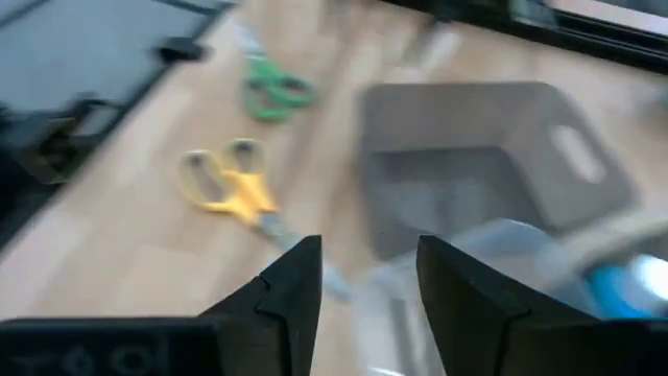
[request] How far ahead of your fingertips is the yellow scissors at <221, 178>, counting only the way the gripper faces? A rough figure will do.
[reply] Around 0.20 m forward.
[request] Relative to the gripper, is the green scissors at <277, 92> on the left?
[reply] Yep.
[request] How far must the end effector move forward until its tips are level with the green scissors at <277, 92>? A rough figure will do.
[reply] Looks like 0.28 m.
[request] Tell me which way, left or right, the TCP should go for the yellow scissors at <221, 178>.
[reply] For the yellow scissors at <221, 178>, it's left.
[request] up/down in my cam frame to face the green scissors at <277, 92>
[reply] Up in the wrist-cam view.
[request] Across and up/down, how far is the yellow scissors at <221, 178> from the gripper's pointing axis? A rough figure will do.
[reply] Shift 0.11 m left and 0.04 m down.
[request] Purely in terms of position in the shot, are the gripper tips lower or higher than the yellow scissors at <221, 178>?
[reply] The gripper tips are lower in the shot.
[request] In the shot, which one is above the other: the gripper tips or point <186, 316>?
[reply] In the shot, the gripper tips are above point <186, 316>.
